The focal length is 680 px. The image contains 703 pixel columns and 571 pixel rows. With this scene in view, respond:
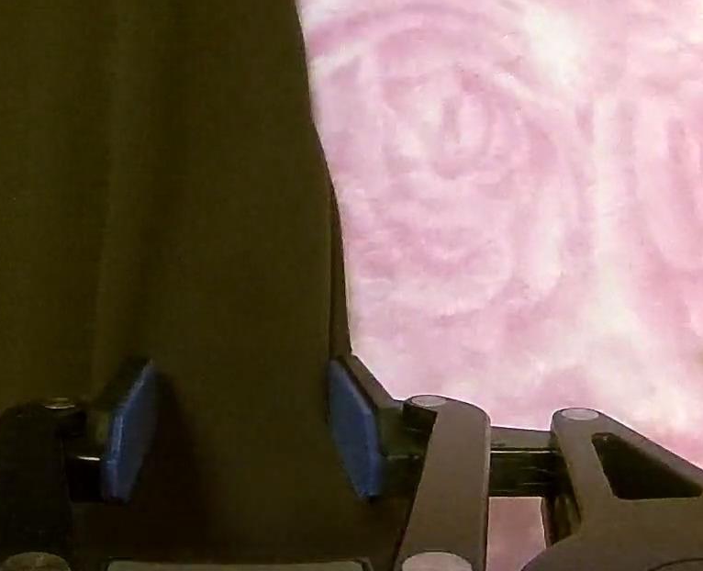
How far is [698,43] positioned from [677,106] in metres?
0.03

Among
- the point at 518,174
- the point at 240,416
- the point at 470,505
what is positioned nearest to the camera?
the point at 470,505

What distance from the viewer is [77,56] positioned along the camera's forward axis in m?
0.15

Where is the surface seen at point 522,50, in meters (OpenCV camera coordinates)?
(0.049, -0.062, 0.176)

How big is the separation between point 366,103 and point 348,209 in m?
0.03

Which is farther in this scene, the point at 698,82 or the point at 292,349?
the point at 698,82

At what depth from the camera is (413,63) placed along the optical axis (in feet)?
0.57

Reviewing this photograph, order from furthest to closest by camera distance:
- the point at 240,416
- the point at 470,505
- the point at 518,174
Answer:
the point at 518,174, the point at 240,416, the point at 470,505

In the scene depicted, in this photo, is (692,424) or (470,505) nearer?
(470,505)

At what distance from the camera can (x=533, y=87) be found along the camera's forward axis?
174 millimetres

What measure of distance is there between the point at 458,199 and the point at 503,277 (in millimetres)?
22

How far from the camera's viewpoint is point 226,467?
0.433ft

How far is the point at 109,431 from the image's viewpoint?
0.297ft

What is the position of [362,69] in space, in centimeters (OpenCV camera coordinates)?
(0.4, -5.6, 17.4)

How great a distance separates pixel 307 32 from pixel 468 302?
8.1 cm

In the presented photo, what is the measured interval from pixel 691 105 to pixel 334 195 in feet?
0.35

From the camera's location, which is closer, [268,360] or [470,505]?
[470,505]

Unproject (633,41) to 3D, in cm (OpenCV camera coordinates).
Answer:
(8.5, -6.7, 17.7)

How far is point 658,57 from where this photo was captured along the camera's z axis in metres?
0.18

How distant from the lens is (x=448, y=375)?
0.523 ft

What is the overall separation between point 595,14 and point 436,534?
0.536 feet

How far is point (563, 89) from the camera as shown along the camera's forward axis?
0.570ft

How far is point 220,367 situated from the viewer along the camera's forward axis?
0.445 ft
